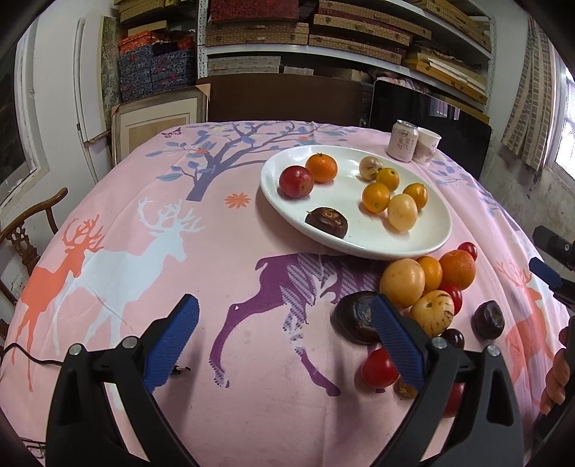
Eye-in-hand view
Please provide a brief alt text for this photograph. A robot gripper reaches towards assorted round fruits on a table with a pink patterned cloth, beside a white dish holding more fruits.
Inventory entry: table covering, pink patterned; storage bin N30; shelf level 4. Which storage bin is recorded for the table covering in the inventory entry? The table covering is recorded in storage bin N30.
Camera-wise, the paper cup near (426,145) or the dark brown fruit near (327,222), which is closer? the dark brown fruit
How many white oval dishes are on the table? One dish
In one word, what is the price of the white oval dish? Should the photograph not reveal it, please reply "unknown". Unknown
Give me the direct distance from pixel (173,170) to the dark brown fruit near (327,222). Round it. about 28 cm
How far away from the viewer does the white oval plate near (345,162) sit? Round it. about 35 cm
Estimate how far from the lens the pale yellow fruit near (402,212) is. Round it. about 22 cm
